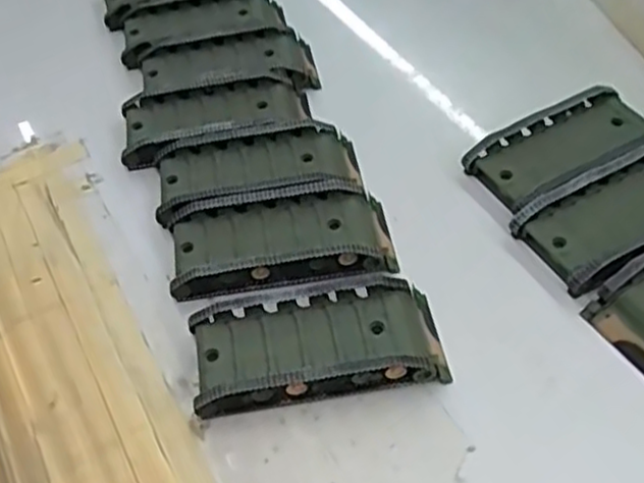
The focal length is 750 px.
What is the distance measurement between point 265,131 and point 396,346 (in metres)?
0.136

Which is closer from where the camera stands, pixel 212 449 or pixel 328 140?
pixel 212 449

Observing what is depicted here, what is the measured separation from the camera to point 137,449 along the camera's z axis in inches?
10.78

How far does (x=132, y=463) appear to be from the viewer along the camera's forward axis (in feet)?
0.885

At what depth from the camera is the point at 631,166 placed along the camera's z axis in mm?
346

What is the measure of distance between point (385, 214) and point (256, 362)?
0.342 ft

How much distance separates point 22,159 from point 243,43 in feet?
0.453

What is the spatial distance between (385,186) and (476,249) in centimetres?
5.7

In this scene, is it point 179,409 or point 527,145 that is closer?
point 179,409

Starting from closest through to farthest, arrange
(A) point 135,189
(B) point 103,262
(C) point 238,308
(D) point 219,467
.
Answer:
(D) point 219,467
(C) point 238,308
(B) point 103,262
(A) point 135,189

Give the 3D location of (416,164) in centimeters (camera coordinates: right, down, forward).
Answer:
(4.7, -3.9, 38.1)

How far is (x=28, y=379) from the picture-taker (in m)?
0.293

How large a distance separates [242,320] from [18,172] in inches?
6.42

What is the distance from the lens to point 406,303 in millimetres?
307

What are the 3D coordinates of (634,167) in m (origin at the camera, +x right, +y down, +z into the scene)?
(0.141, -0.034, 0.348)

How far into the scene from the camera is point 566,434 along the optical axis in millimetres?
281

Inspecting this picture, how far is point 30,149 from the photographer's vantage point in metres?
0.393

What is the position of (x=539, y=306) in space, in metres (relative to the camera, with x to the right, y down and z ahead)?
(0.091, 0.027, 0.321)

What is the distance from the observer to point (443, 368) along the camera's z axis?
0.964 ft

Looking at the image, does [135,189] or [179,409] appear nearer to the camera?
[179,409]

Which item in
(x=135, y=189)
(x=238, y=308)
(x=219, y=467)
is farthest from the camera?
(x=135, y=189)

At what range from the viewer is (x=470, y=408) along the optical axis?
28.9cm
